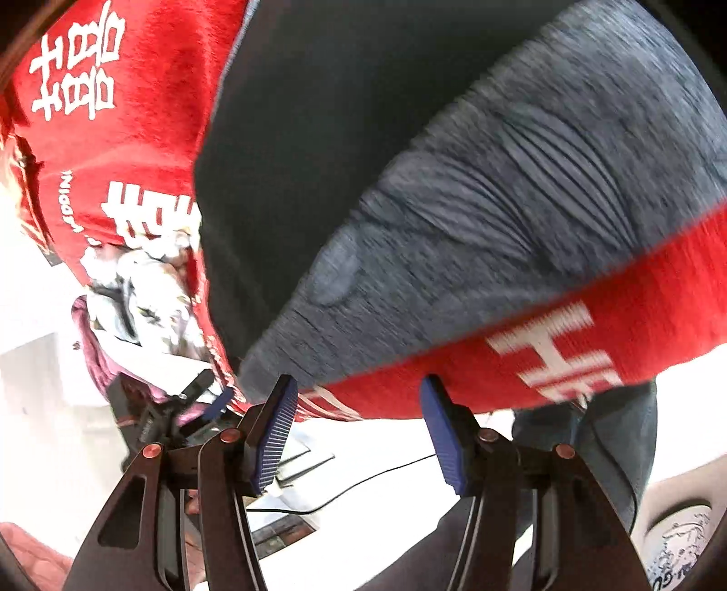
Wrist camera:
Question: Please tell me whether the spot at pixel (170, 372) or the spot at pixel (241, 473) is farther from the camera.
A. the spot at pixel (170, 372)
B. the spot at pixel (241, 473)
Answer: A

Question: does the spot at pixel (149, 302) sit closer to the lens than the spot at pixel (155, 157) does
A. No
B. Yes
Answer: A

Question: What is the distance between the camera and the spot at pixel (169, 190)?
A. 0.73 m
B. 0.35 m
C. 0.50 m
Answer: C

Question: Is the spot at pixel (555, 454) farther from the camera than the spot at pixel (174, 249), or is it the other way around?
A. the spot at pixel (555, 454)
B. the spot at pixel (174, 249)
Answer: B

Question: Estimate how far the spot at pixel (170, 372) lies from the spot at pixel (241, 473) in the physical scene.
A. 0.36 m
B. 0.52 m
C. 0.76 m
D. 0.25 m
Answer: C

Question: How far is the spot at pixel (555, 454) located from the spot at pixel (169, 190)?
A. 1.35 m
B. 0.74 m
C. 2.46 m
D. 0.41 m
Answer: B

Question: How far apart are the spot at pixel (174, 249) and the spot at pixel (149, 302) in real space, point to point?
A. 0.31 m
B. 0.63 m
C. 0.16 m
D. 0.08 m
Answer: C

